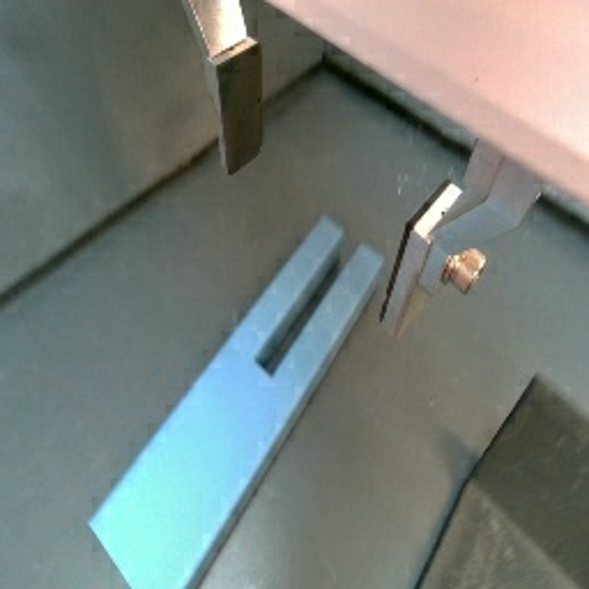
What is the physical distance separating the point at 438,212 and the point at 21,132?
8.00 inches

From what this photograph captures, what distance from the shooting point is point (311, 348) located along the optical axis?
0.163 m

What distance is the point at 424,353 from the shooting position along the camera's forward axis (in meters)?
0.180

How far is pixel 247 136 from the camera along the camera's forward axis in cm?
15.0

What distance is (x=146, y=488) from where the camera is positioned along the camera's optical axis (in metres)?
0.135

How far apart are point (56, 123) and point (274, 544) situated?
194 mm

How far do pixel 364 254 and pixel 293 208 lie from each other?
2.26 inches

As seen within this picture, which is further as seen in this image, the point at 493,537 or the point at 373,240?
the point at 373,240

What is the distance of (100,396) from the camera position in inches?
6.60

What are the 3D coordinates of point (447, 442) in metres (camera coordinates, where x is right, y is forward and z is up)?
(0.072, 0.160, -0.049)

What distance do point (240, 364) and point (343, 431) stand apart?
52 mm

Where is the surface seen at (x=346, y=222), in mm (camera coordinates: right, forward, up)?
(36, 220, 34)

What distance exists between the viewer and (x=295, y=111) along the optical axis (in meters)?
0.271

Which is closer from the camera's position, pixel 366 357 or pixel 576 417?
pixel 576 417

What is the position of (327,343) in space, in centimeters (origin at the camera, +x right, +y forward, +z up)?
(1.8, 16.4, -1.6)

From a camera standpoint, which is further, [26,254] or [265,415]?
[26,254]

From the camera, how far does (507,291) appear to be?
0.653 ft

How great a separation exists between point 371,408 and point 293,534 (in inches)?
2.15

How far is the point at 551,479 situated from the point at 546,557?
0.022 meters

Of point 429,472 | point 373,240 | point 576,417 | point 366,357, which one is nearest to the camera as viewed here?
point 576,417

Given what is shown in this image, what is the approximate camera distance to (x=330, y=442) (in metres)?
0.160

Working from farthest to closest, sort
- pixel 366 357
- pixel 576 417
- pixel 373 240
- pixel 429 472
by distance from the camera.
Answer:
1. pixel 373 240
2. pixel 366 357
3. pixel 429 472
4. pixel 576 417

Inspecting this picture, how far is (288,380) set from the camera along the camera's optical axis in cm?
15.6
